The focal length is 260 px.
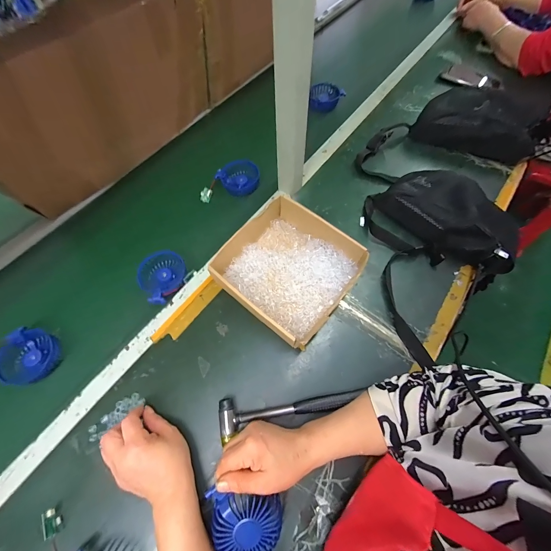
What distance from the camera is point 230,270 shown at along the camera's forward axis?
476mm

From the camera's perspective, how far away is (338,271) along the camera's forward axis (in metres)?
0.467

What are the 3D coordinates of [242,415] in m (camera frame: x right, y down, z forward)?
(-0.048, 0.210, 0.382)

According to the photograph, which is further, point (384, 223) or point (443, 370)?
point (384, 223)

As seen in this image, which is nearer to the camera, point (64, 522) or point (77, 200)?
point (64, 522)

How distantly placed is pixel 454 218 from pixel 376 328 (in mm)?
251

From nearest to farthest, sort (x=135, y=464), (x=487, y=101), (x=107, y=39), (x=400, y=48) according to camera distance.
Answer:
(x=135, y=464) < (x=107, y=39) < (x=487, y=101) < (x=400, y=48)

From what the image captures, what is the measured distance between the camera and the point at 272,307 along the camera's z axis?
0.456 meters

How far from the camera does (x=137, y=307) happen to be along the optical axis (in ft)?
2.414

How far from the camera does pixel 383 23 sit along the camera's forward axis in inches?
41.56

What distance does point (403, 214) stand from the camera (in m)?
0.520

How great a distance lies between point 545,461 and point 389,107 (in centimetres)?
78.0

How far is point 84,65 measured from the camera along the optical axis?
0.418 metres

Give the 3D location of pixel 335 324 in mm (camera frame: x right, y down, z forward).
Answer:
(107, 88, 452)

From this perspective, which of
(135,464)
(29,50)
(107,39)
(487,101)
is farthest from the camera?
(487,101)

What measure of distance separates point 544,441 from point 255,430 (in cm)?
27.8

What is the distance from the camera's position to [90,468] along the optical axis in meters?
0.365

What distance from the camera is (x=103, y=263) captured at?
2.249 feet

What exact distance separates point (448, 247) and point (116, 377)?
25.19 inches

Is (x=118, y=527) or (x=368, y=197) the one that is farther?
(x=368, y=197)

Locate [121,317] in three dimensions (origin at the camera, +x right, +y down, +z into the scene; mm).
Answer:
(-421, 116, 707)

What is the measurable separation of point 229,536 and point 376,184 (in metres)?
0.649

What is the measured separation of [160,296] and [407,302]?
45.8 centimetres
